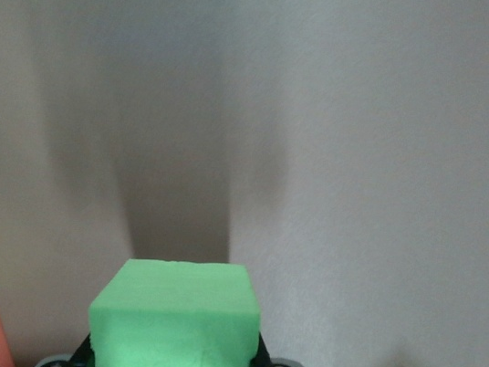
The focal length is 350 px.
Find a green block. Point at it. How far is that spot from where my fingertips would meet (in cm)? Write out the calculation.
Where the fingertips would meet: pixel (177, 349), depth ≈ 16.4 cm
Green block: pixel (175, 325), depth ≈ 11.9 cm
Forward = object depth − fingertip depth = 11.9 − 16.4 = -4.5 cm
Right of the fingertips ≈ 0.2 cm
Down from the fingertips ≈ -2.5 cm
Straight-line distance = √(forward² + right² + down²) = √((-4.5)² + 0.2² + (-2.5)²) = 5.2 cm
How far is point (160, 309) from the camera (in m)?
0.119
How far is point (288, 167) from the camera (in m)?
0.213
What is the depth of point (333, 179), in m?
0.212
